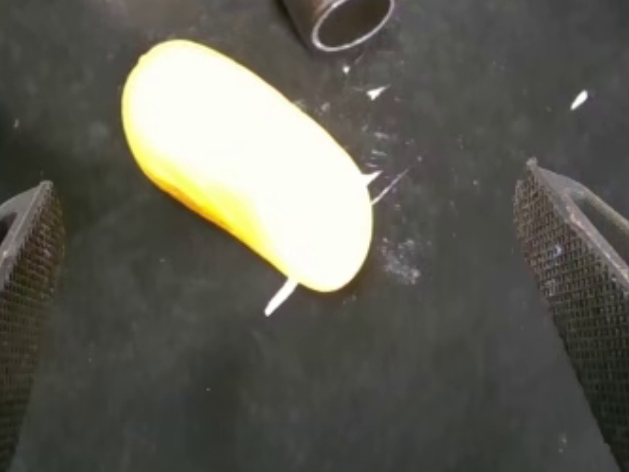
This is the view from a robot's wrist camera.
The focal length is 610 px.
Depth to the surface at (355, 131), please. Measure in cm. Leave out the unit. 30.1
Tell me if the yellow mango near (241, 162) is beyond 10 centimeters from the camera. Yes.
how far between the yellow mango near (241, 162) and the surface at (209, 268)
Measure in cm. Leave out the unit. 5.5
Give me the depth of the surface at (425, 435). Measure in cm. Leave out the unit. 27.8
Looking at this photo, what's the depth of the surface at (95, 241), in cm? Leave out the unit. 24.3
